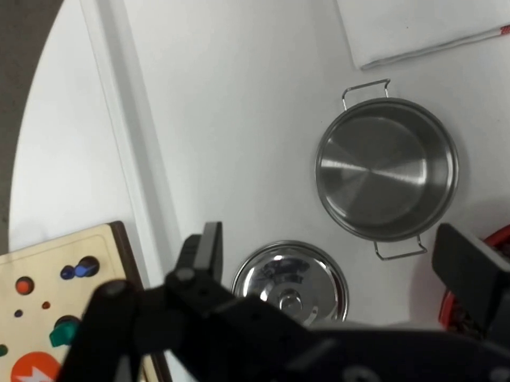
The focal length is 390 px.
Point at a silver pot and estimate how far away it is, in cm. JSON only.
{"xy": [386, 166], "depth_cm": 30.4}
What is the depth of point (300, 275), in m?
0.310
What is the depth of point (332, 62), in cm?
31.2
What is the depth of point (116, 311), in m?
0.096
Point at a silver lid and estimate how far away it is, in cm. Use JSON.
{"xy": [289, 274], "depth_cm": 31.1}
